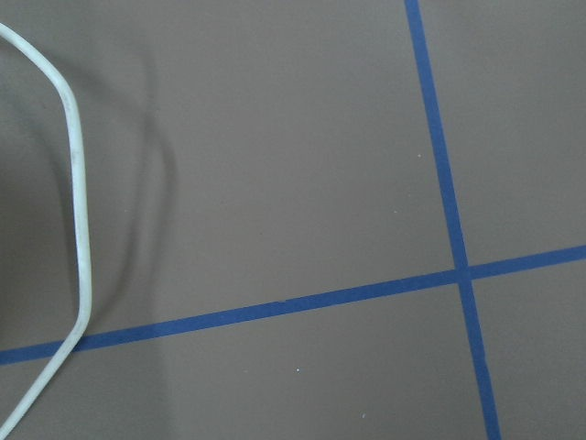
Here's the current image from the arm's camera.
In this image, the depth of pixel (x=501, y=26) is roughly 322 mm.
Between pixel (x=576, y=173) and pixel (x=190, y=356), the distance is 317 mm.
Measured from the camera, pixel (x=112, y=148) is 311 mm away.
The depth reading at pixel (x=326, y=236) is 313 mm.
